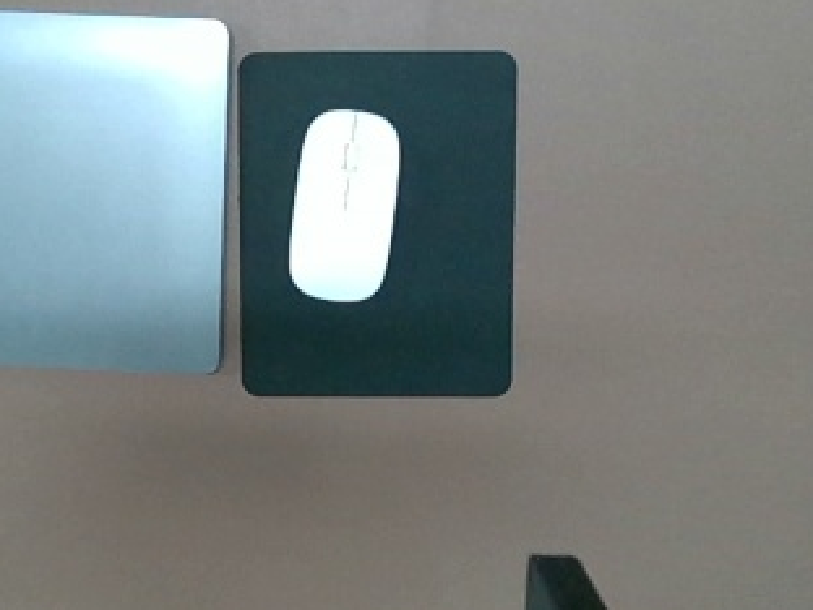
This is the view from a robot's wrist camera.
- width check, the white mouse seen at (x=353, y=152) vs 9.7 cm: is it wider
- No.
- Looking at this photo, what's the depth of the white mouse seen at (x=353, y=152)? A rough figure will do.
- About 24 in.
